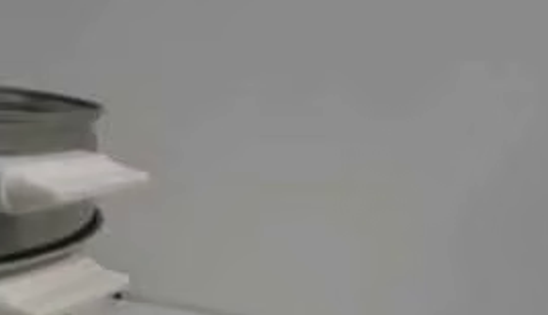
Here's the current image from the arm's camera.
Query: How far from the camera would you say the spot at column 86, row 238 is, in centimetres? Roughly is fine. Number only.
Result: 41
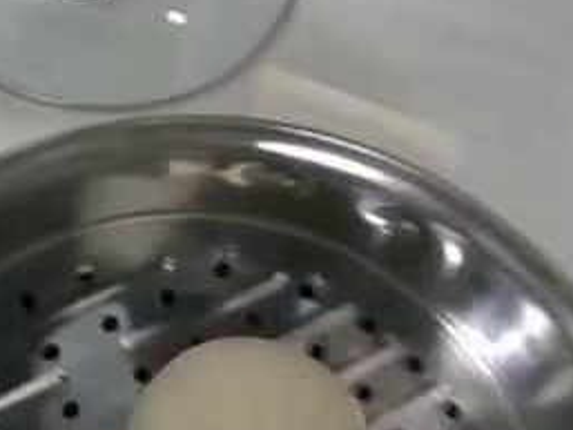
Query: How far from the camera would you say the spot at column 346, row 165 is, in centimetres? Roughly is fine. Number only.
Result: 24
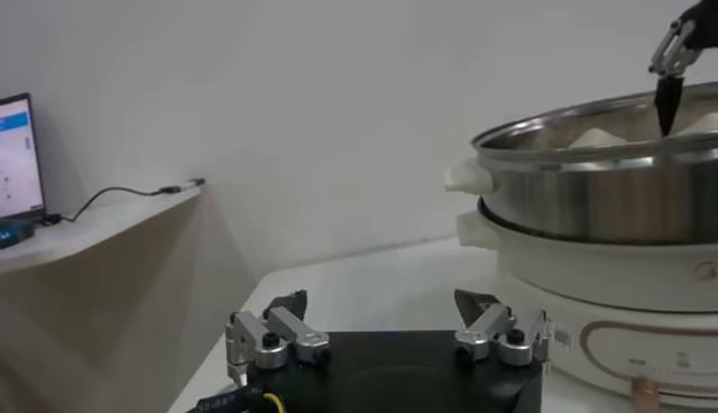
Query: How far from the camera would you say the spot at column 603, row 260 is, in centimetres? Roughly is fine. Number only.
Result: 27
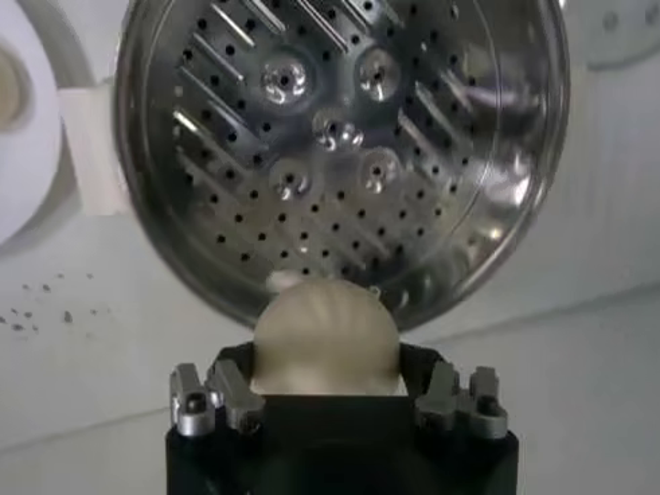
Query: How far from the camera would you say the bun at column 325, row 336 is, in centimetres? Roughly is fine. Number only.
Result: 22
